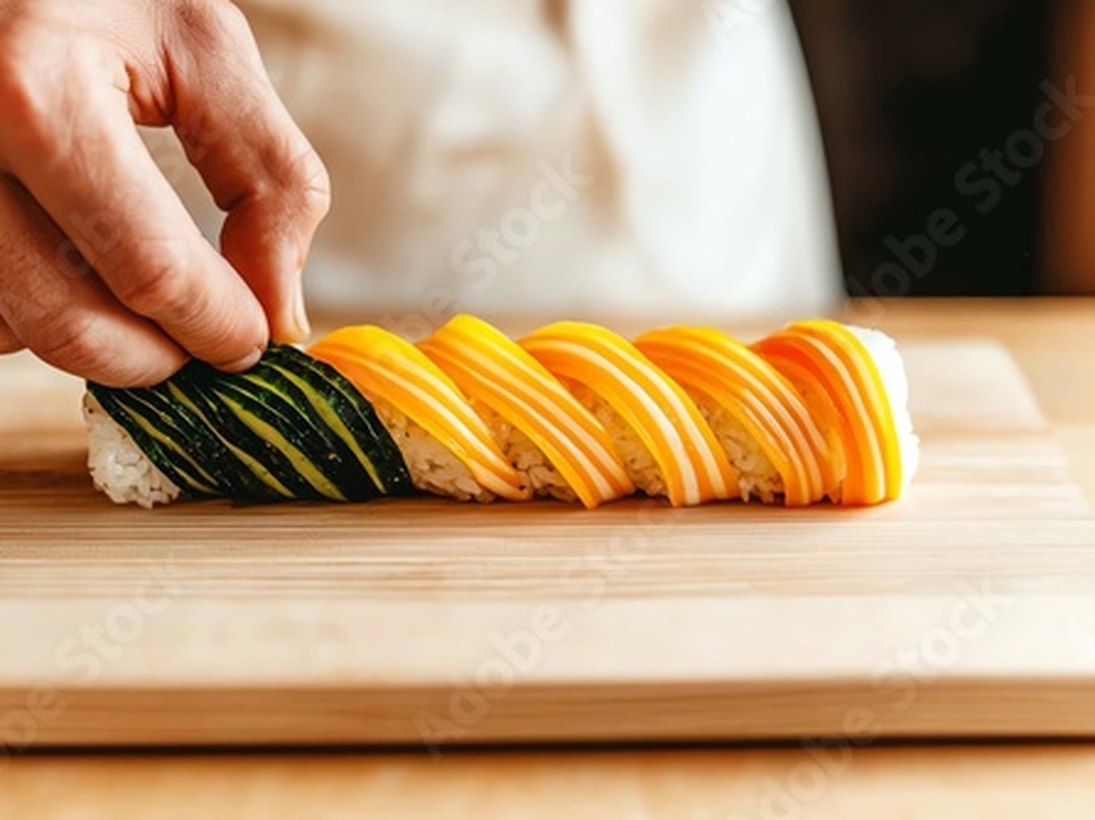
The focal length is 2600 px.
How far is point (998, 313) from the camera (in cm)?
78.7
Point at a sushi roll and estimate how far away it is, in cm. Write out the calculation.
Pixel: (519, 418)
Edges: (92, 433), (902, 411)
Span in the image = √((902 − 92)² + (433 − 411)²) = 810 px
Physical span ≈ 19.6 cm
Distance from the camera = focal length × physical span ÷ span in the image = 2600 × 19.6 ÷ 810 = 62.9 cm
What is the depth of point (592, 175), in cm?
76.9
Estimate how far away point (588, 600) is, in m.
0.572
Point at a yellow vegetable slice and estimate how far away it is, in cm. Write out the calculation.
Pixel: (642, 406)
Edges: (556, 322), (735, 494)
Span in the image = √((735 − 556)² + (494 − 322)²) = 248 px
Physical span ≈ 6.0 cm
Distance from the camera = focal length × physical span ÷ span in the image = 2600 × 6.0 ÷ 248 = 62.9 cm
